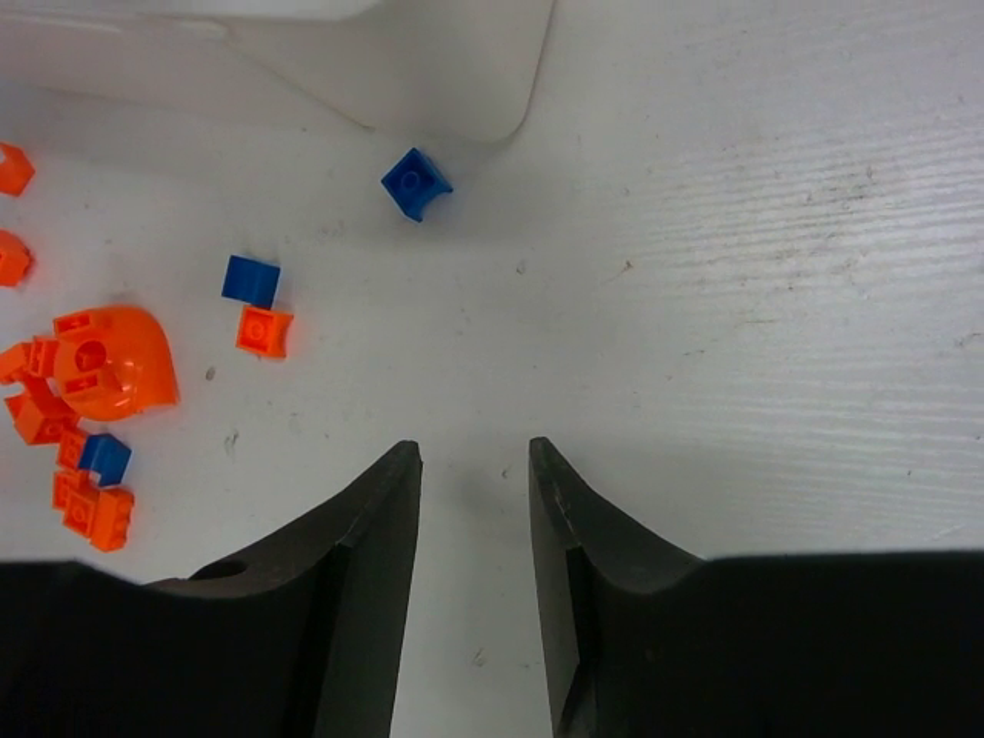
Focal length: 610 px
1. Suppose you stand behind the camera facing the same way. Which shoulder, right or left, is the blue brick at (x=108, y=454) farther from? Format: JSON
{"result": "right"}
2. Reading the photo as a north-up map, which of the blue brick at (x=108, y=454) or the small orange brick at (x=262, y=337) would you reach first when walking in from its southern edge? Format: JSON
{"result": "the blue brick"}
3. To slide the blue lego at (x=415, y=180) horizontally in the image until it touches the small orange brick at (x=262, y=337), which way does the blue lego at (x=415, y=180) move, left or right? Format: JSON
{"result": "left"}
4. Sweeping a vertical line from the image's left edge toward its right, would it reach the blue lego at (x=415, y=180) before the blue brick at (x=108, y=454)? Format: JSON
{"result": "no"}
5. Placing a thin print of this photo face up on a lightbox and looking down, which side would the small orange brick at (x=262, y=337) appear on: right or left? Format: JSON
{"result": "left"}
